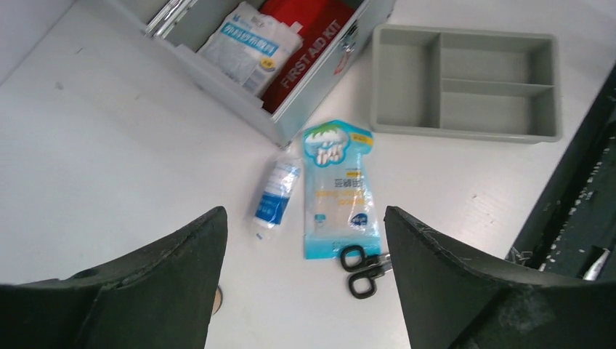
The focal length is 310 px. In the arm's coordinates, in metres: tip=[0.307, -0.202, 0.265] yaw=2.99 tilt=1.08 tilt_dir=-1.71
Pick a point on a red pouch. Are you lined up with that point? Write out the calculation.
Red pouch: pixel (322, 16)
Going straight down, the gripper lands at: (316, 229)
Error right in the image ≈ 0.012 m
Error up in the image ≈ 0.273 m
Image right, in the arm's axes = (cos(yaw), sin(yaw)) = (cos(2.99), sin(2.99)) = (-0.989, 0.151)
Image up, in the arm's axes = (-sin(yaw), cos(yaw)) = (-0.151, -0.989)
Move = error right * image right + error up * image up = 0.012 * (-0.989, 0.151) + 0.273 * (-0.151, -0.989) = (-0.053, -0.268) m
Target = tip + move = (0.307, -0.202) + (-0.053, -0.268) = (0.254, -0.470) m
Length of the move = sqrt((-0.053)^2 + (-0.268)^2) = 0.273 m
Lined up (within 0.02 m)? 0.273 >= 0.02, so no
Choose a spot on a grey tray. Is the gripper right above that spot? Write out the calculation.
Grey tray: pixel (465, 83)
Going straight down, the gripper lands at: (316, 229)
Error right in the image ≈ 0.197 m
Error up in the image ≈ 0.184 m
Image right, in the arm's axes = (cos(yaw), sin(yaw)) = (cos(2.99), sin(2.99)) = (-0.989, 0.151)
Image up, in the arm's axes = (-sin(yaw), cos(yaw)) = (-0.151, -0.989)
Move = error right * image right + error up * image up = 0.197 * (-0.989, 0.151) + 0.184 * (-0.151, -0.989) = (-0.223, -0.152) m
Target = tip + move = (0.307, -0.202) + (-0.223, -0.152) = (0.084, -0.354) m
Length of the move = sqrt((-0.223)^2 + (-0.152)^2) = 0.270 m
Lined up (within 0.02 m)? 0.270 >= 0.02, so no
